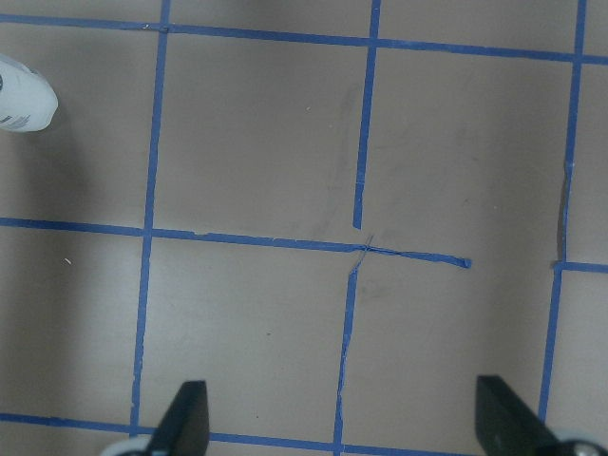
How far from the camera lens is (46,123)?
0.505m

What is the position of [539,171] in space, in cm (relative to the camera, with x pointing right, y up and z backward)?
(27.0, 6.7, -50.8)

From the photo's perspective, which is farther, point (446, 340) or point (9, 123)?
point (446, 340)

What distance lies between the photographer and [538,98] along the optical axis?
0.505 m

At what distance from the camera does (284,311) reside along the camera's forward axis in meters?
0.519

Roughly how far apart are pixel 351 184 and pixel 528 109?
220 mm

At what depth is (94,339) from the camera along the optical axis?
52.4cm

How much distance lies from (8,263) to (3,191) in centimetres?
8.6

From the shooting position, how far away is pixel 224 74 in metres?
0.511

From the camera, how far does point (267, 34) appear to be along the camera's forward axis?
0.508 m

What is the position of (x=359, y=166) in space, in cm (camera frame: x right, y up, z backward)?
(6.3, 7.3, -51.2)

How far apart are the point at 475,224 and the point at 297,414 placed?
0.305m

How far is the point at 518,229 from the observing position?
51.0cm

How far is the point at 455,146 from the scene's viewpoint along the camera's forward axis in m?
0.509

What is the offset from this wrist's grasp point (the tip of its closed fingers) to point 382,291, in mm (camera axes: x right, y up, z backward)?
(78, -14, -356)

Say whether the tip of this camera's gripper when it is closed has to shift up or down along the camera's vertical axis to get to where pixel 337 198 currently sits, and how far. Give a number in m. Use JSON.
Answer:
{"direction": "up", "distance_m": 0.094}

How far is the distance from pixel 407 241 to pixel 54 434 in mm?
481

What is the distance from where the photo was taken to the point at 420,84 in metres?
0.507

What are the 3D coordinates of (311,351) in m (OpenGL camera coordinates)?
(0.007, -0.143, -0.520)

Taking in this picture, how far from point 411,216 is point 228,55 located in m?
0.282

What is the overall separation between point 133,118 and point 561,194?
1.655ft

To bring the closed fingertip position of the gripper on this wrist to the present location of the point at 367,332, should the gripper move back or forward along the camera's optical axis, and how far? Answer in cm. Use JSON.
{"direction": "forward", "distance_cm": 35.7}

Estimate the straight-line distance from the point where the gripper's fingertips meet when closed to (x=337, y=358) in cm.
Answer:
37.2
